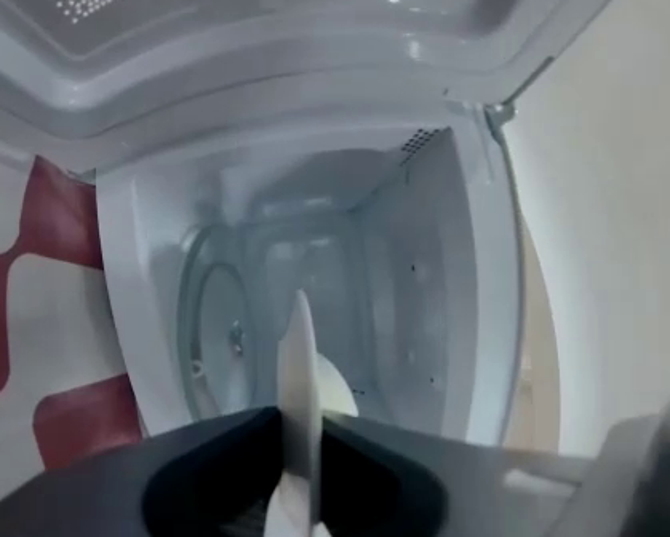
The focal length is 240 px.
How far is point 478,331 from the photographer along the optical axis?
0.13 meters

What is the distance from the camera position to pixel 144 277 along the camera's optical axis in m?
0.11

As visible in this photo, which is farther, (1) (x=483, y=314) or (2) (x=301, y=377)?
(1) (x=483, y=314)

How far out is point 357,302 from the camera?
0.40m

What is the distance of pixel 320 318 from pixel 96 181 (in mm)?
344

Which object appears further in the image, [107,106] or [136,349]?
[136,349]

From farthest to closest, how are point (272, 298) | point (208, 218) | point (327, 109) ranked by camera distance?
1. point (272, 298)
2. point (208, 218)
3. point (327, 109)

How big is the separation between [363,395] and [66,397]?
38.1 centimetres

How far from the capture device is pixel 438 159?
0.14m

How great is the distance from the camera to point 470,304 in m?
0.14

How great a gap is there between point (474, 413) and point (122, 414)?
22.6 cm

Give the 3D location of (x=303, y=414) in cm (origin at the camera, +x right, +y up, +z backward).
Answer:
(-1.1, -5.8, -8.5)

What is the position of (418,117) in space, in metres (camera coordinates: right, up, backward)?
(0.045, 0.077, -0.116)

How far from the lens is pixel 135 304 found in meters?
0.10

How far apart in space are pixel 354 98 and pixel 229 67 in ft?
0.18

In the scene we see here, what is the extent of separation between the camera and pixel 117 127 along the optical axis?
70 mm

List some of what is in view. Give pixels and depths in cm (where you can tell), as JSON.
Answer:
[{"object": "plate", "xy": [333, 389]}, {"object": "microwave", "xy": [402, 278], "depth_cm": 28.0}]

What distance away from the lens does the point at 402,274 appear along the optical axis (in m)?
0.28
